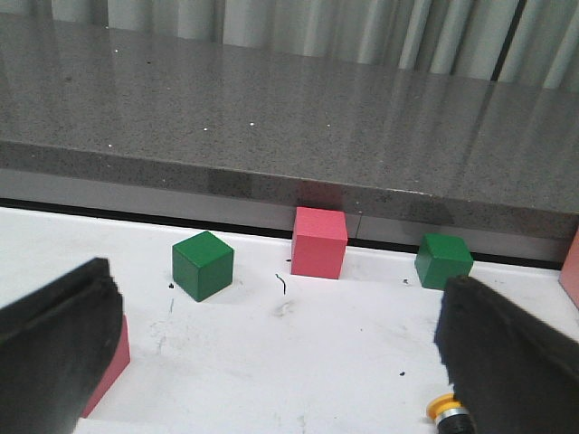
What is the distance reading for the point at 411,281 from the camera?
54.9cm

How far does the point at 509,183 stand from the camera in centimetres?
60.5

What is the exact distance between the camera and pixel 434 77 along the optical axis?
1057 mm

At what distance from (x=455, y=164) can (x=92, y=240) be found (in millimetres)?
495

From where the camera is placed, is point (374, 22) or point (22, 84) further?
point (374, 22)

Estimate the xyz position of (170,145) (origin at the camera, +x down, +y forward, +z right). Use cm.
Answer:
(-6.7, 57.8, -15.6)

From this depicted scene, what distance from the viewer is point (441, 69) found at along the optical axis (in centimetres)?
112.5

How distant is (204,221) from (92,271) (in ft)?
1.678

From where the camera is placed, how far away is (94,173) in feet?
1.816

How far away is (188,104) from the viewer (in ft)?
2.321

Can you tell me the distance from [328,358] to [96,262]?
0.383 meters

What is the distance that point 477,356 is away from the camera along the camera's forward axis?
88 mm

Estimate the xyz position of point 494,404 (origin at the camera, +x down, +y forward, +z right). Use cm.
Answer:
(3.9, 8.3, 3.8)

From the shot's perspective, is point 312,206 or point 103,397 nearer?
point 103,397

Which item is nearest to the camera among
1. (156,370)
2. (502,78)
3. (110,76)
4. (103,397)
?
(103,397)

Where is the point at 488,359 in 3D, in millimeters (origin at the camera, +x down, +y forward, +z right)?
(31, 84, 37)

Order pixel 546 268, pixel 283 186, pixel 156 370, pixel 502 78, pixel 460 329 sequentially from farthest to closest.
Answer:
pixel 502 78, pixel 546 268, pixel 283 186, pixel 156 370, pixel 460 329

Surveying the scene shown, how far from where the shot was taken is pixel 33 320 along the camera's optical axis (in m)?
0.070

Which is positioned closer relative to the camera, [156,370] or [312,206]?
[156,370]

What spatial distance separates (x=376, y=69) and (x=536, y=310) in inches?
27.53

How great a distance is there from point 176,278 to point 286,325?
0.431 feet

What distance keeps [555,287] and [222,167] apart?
45.0cm

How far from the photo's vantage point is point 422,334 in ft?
1.569
